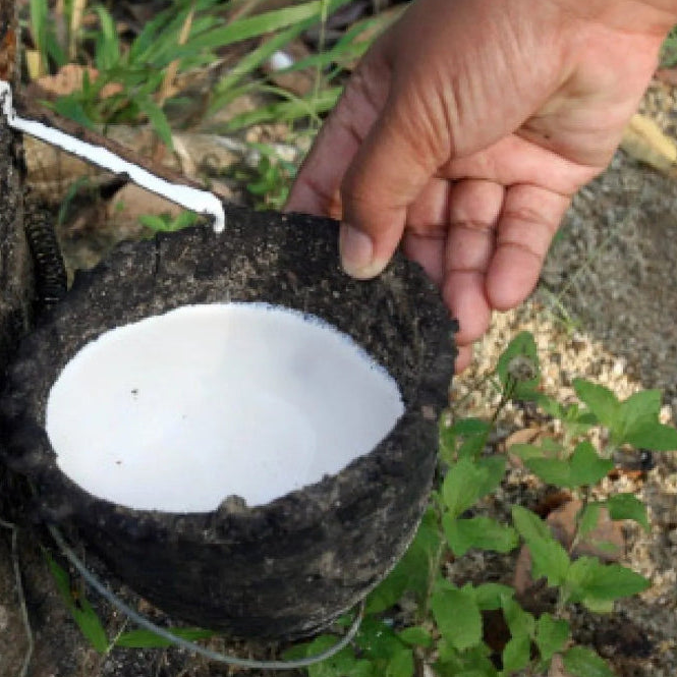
1. How far is the twig at (17, 585) from where the picture was taken? Reply in plain English.
The camera's distance to the twig at (17, 585) comes out to 0.551 m.
2. Can you see whether the thin metal wire at (185, 642) or the grass blade at (298, 12) is farther from the camera? Reply in plain English.
Out of the thin metal wire at (185, 642) and the grass blade at (298, 12), the one further from the camera is the grass blade.
3. Tell me how far into the scene point (555, 152) sits, measured from the camera. Reply in plain English.
Point (555, 152) has a depth from the camera of 0.645 m.
4. Along the viewing direction, how far away is point (638, 298)? Reply in plain English.
Point (638, 298) appears at a camera distance of 0.754 m.
5. I need to know if point (445, 70) is closer than 1 m to the camera.
Yes.
